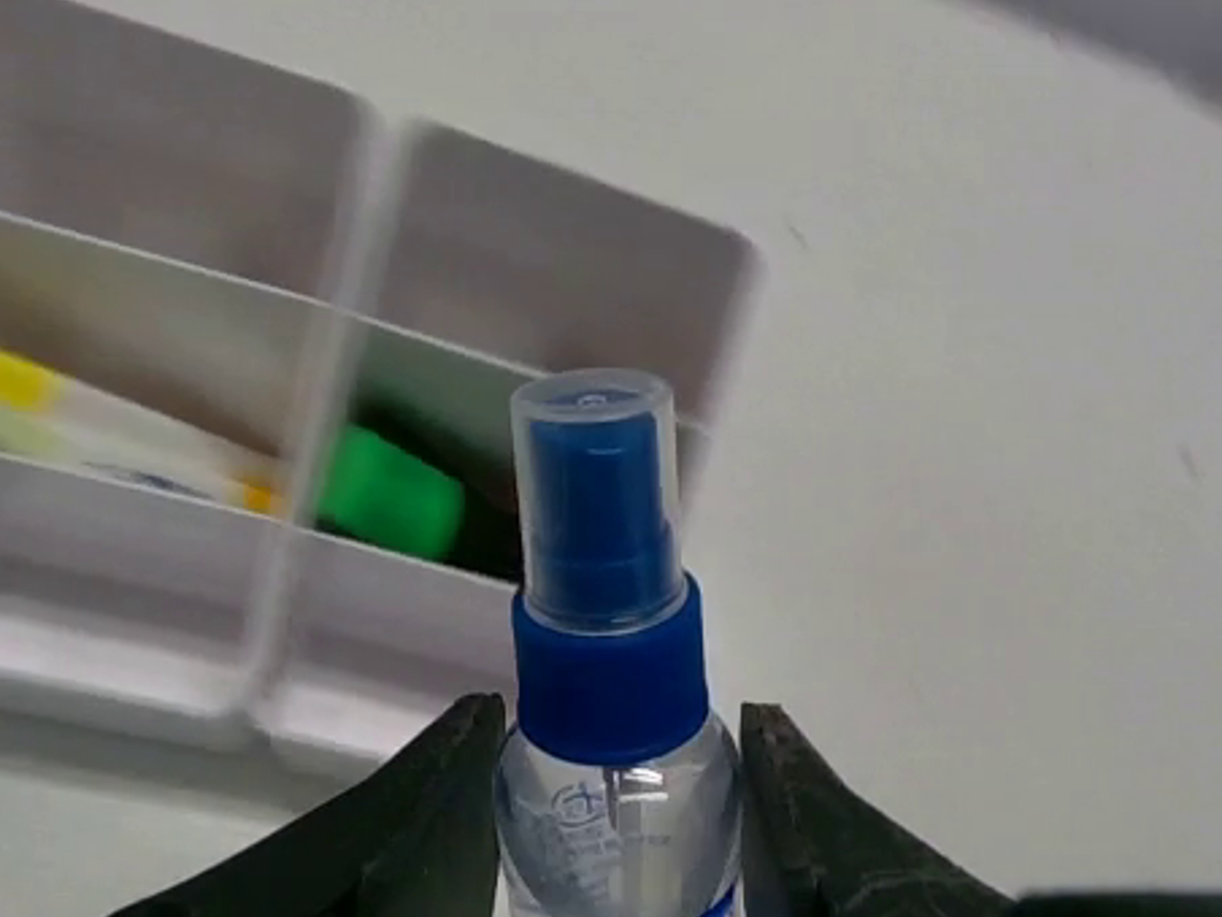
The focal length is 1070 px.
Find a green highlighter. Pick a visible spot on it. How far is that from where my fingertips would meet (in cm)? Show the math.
Where the fingertips would meet: pixel (622, 725), depth ≈ 14.9 cm
Green highlighter: pixel (385, 499), depth ≈ 27.4 cm
Ahead = object depth - fingertip depth = 27.4 - 14.9 = 12.5 cm
Right of the fingertips ≈ -6.6 cm
Down from the fingertips ≈ -4.4 cm
Distance = √(ahead² + right² + down²) = √(12.5² + (-6.6)² + (-4.4)²) = 14.8 cm
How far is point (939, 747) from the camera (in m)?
0.40
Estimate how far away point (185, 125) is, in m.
0.27
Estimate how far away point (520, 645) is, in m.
0.12
